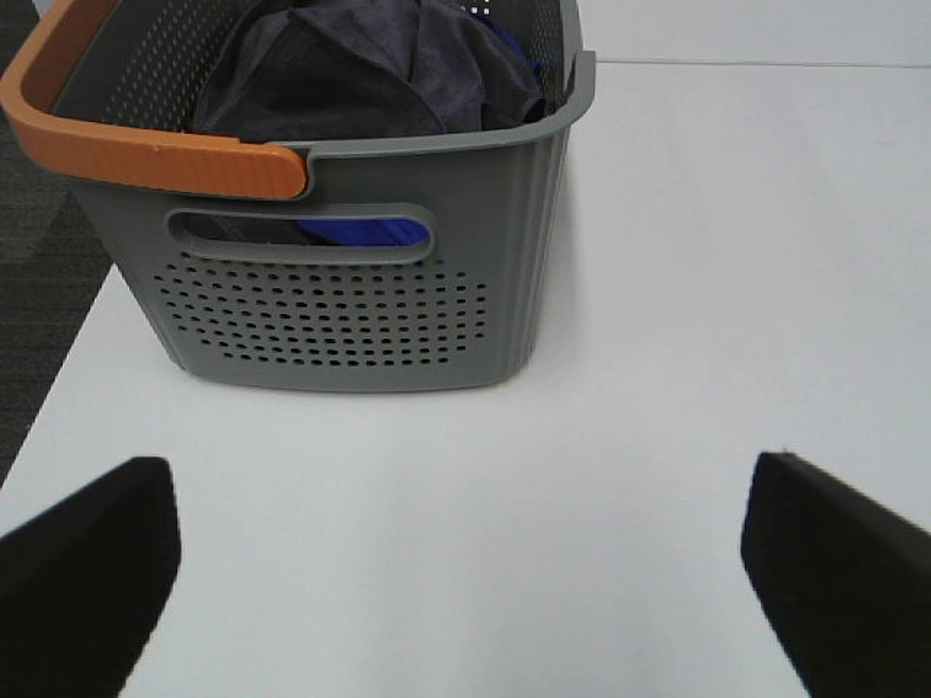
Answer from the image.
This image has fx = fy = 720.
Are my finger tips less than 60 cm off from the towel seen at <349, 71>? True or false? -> True
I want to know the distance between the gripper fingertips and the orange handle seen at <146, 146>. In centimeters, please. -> 22.6 cm
